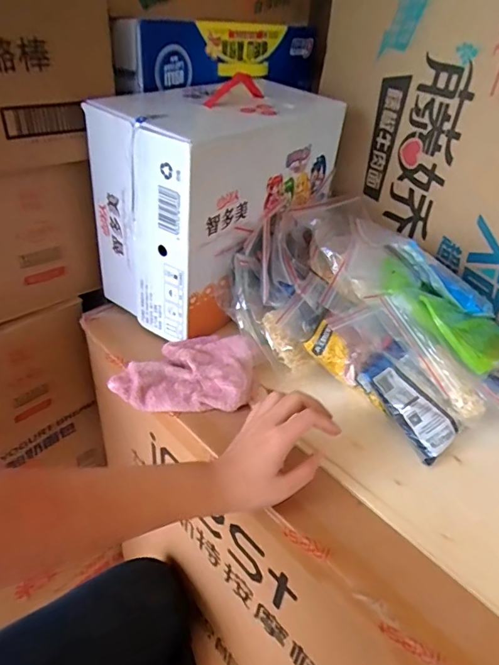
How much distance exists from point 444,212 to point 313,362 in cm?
28.6

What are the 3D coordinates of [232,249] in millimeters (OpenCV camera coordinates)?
(-22, -109, 616)

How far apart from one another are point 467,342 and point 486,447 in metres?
0.126

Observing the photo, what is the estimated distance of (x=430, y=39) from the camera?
0.611 metres

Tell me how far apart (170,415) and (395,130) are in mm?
511

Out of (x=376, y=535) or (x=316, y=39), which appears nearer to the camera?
(x=376, y=535)

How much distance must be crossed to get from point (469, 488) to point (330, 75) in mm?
619

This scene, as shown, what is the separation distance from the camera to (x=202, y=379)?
569mm

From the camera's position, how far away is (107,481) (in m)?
0.396

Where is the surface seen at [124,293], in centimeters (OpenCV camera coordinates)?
(-17.8, -5.6, 66.8)

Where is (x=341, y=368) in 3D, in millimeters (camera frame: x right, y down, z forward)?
(113, 44, 581)

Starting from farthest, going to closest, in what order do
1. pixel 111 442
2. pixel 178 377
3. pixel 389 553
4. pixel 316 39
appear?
pixel 316 39 > pixel 111 442 > pixel 178 377 > pixel 389 553

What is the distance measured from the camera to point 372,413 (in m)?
0.567

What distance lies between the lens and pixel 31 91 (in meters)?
0.486

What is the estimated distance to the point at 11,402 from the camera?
0.680 meters

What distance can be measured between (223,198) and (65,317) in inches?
12.44

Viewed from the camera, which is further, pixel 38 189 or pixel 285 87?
pixel 285 87

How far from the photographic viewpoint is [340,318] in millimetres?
574

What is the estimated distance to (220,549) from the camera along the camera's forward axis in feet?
1.903

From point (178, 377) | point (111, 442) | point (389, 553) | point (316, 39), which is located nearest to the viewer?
point (389, 553)

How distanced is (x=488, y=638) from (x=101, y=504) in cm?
32.4

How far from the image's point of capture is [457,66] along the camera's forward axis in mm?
591
